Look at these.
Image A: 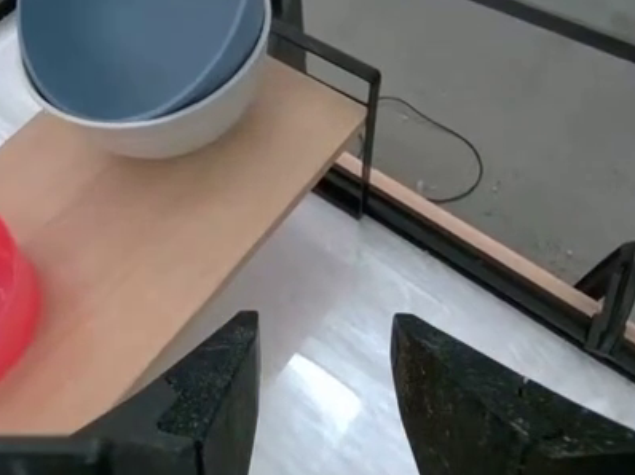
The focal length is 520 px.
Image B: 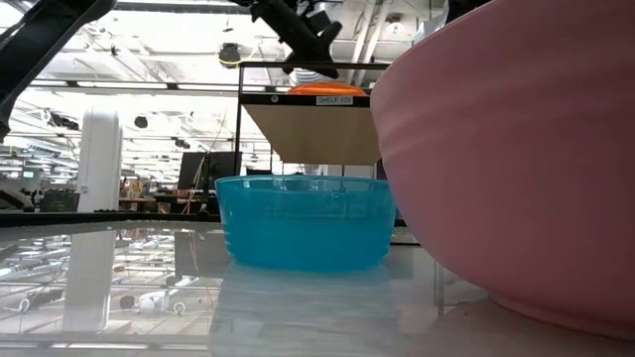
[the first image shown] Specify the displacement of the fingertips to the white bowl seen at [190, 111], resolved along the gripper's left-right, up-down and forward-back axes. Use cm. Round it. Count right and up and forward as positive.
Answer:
-6, 3, 17
